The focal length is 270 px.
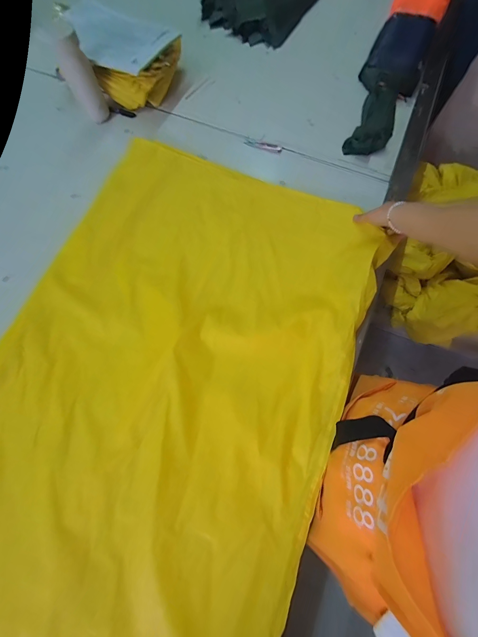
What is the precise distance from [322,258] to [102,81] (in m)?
0.72

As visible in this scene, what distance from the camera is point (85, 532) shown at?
0.41m

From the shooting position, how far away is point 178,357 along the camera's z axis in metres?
0.49

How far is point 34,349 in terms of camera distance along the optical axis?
0.50m

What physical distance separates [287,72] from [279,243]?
0.69 m

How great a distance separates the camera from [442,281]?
39.63 inches

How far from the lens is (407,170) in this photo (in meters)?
1.09

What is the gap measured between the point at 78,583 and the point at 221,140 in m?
0.93

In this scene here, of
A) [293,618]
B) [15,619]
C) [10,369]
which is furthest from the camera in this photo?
[293,618]

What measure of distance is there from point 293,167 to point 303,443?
0.64m

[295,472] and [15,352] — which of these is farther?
[15,352]

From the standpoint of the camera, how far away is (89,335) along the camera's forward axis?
51.0 cm

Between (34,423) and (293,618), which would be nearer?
(34,423)

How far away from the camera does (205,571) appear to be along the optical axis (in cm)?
38.4

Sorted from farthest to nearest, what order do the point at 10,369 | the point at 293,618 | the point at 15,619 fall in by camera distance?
the point at 293,618
the point at 10,369
the point at 15,619

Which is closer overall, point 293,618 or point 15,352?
point 15,352

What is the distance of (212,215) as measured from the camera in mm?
629

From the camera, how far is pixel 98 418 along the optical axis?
465 millimetres

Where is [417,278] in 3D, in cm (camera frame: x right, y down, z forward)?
(64.5, -14.5, 95.6)

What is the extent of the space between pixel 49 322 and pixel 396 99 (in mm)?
1026

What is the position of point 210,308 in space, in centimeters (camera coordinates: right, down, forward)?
(-5.8, -2.1, 52.9)

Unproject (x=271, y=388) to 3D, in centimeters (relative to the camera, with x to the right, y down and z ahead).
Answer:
(6.0, 12.7, 48.1)

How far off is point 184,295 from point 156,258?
0.11 m
